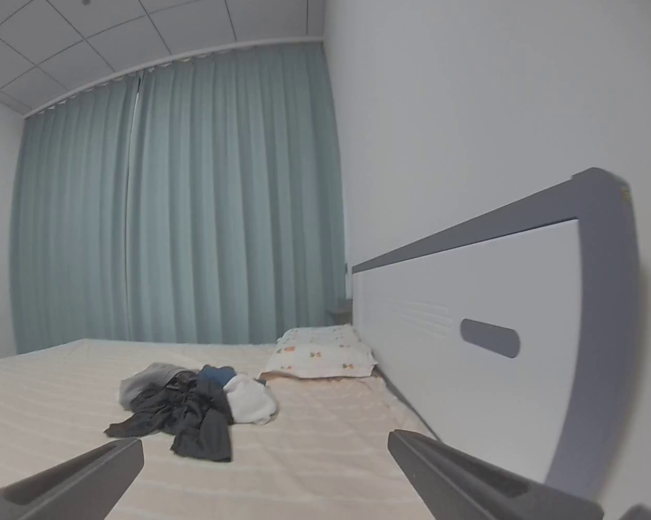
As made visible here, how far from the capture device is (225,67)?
2.006 meters

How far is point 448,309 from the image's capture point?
21.04 inches

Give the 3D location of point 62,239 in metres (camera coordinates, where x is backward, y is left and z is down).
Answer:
(-1.687, 2.299, -0.292)

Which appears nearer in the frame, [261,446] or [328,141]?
[261,446]

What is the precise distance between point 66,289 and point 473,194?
9.135 feet

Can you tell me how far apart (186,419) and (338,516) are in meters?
0.424

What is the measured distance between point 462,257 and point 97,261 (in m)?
2.431

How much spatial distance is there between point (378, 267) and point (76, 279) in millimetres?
2392

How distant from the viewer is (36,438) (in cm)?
30.2

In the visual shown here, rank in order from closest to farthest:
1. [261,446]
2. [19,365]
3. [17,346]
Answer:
[261,446] < [19,365] < [17,346]

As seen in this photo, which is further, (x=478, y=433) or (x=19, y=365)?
(x=19, y=365)

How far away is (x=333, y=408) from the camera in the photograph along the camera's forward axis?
703mm

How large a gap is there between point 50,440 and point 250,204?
179.1 cm

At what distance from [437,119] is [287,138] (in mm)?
1642

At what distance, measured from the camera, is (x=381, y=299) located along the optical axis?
39.95 inches

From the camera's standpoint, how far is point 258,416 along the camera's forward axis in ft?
1.943

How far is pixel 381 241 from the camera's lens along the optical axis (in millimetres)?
1055

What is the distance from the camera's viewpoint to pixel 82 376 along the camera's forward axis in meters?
0.738

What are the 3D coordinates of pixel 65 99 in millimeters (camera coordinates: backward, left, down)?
(-1808, 2543, -1873)

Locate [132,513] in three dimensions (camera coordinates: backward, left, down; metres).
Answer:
(-0.225, 0.274, 0.384)

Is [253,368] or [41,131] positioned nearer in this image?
[253,368]

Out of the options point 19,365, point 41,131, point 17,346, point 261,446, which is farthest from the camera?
point 41,131

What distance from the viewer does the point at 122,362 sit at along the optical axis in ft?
3.233
